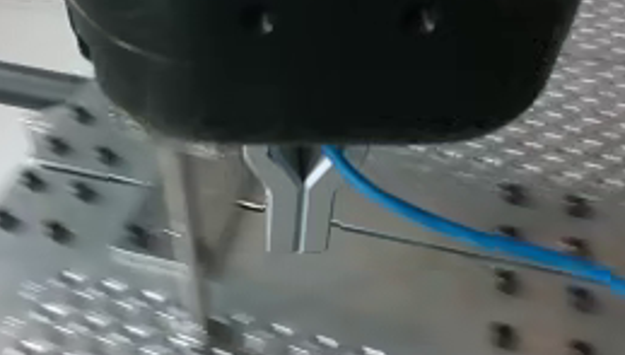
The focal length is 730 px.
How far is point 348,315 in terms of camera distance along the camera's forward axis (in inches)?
12.73

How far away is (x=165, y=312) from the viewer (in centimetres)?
32.0

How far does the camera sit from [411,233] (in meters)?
0.362

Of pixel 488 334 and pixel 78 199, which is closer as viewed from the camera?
pixel 488 334

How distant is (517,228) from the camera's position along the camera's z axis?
1.205 ft

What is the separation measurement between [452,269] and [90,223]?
0.579 feet

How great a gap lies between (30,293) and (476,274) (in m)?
0.204

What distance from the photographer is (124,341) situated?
30.7 cm

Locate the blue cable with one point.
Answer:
[507, 249]

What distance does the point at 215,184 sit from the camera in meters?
0.378

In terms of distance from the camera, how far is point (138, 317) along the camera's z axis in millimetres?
317

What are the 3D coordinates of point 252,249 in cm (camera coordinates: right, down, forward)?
(-2.9, 3.5, 35.0)

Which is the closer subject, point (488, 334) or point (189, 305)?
point (189, 305)

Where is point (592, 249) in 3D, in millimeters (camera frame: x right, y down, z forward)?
(130, 34, 358)

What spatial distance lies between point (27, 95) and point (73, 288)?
8.67 inches

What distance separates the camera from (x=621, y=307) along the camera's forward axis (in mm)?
332

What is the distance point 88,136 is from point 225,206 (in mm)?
102

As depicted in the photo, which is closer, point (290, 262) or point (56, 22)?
point (290, 262)
